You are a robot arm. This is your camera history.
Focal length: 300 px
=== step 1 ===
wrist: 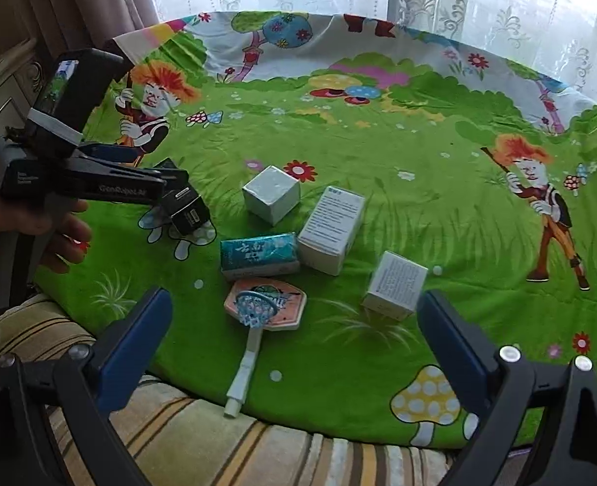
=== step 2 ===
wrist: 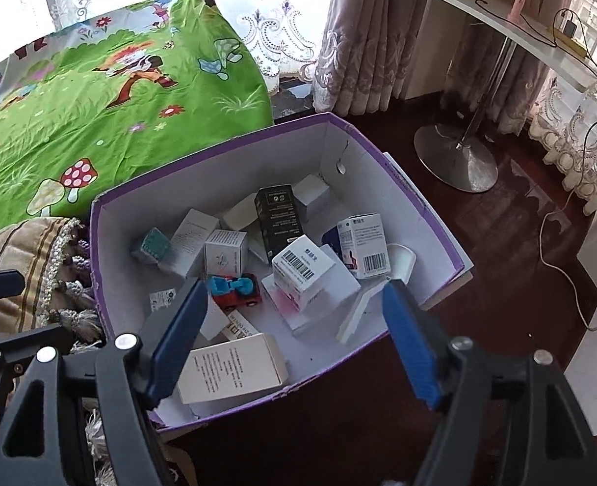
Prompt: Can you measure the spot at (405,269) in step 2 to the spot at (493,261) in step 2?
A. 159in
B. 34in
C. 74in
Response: B

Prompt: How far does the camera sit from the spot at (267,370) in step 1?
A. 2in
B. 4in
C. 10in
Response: C

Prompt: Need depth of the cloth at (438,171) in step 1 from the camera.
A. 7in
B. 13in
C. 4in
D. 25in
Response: B

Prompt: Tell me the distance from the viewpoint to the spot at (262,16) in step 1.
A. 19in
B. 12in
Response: A

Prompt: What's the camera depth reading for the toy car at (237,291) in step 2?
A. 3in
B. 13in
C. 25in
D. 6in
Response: B

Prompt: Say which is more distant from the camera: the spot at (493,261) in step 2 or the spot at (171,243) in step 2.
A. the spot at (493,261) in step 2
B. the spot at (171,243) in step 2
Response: A

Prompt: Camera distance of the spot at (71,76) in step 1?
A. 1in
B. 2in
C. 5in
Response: C

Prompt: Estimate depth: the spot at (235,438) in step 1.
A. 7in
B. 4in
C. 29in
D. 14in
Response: A

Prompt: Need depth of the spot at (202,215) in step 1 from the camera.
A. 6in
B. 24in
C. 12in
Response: C

